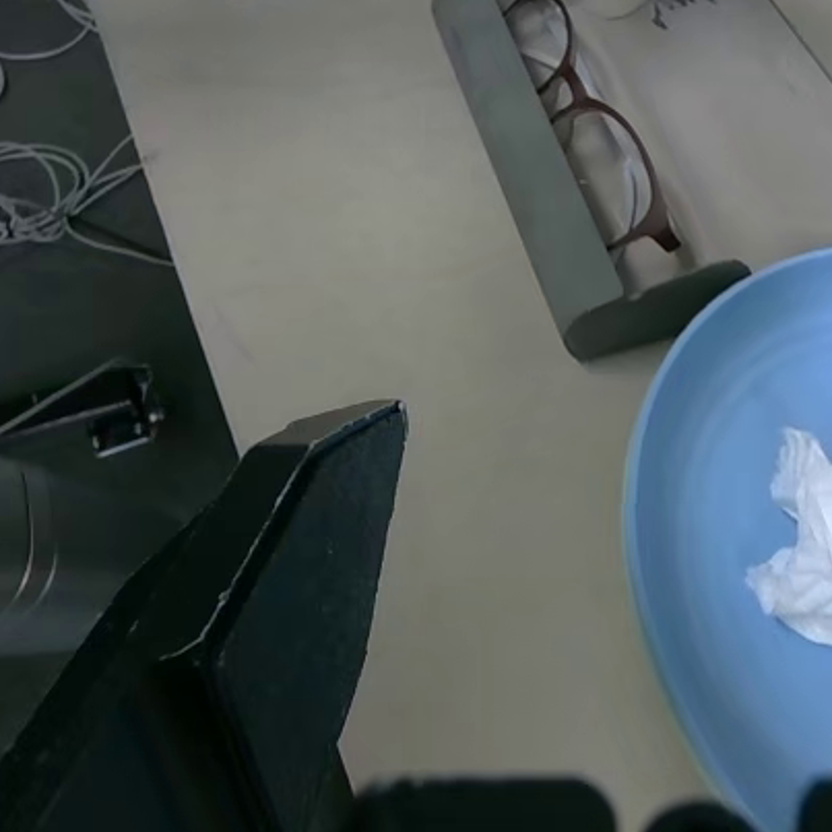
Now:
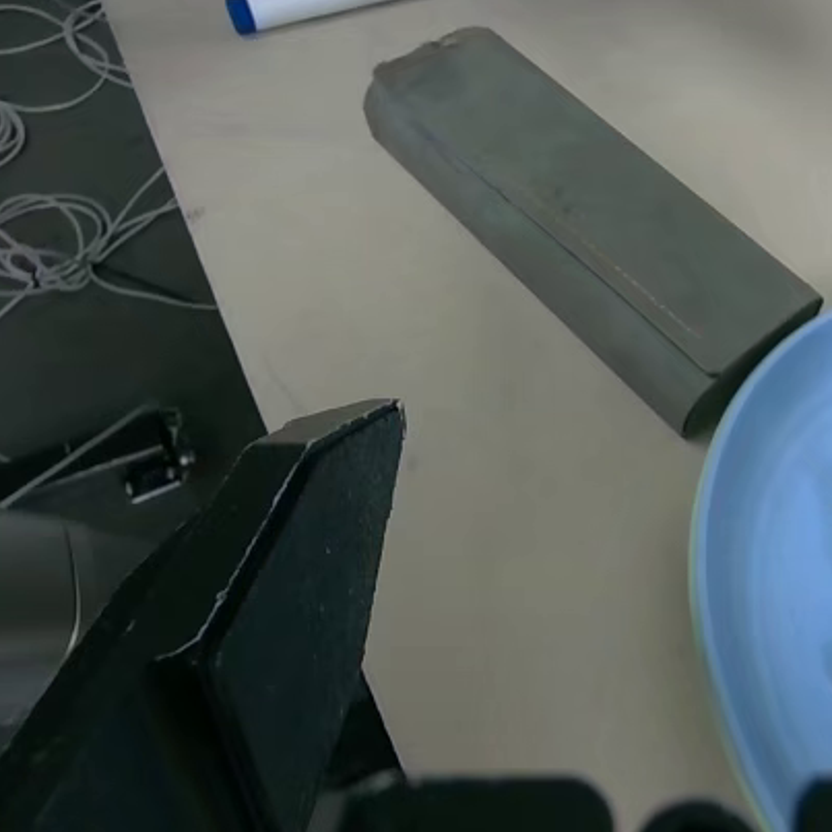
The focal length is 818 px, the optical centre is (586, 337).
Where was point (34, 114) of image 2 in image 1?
[14, 62]
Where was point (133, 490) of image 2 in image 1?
[99, 444]
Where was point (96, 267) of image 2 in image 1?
[71, 219]
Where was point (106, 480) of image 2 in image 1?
[72, 432]
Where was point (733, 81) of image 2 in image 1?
[697, 57]
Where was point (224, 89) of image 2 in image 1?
[191, 38]
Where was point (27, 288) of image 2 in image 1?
[1, 237]
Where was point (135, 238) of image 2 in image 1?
[112, 192]
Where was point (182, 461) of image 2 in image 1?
[151, 418]
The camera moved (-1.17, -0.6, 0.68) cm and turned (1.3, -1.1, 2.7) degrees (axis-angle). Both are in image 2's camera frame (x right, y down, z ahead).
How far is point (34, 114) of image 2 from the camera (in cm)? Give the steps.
Same point in image 1: (14, 62)
Lens distortion: too large to triangulate
Depth ≈ 115.3 cm
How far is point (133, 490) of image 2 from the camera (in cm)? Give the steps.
Same point in image 1: (99, 444)
Lens distortion: too large to triangulate
Depth ≈ 84.6 cm
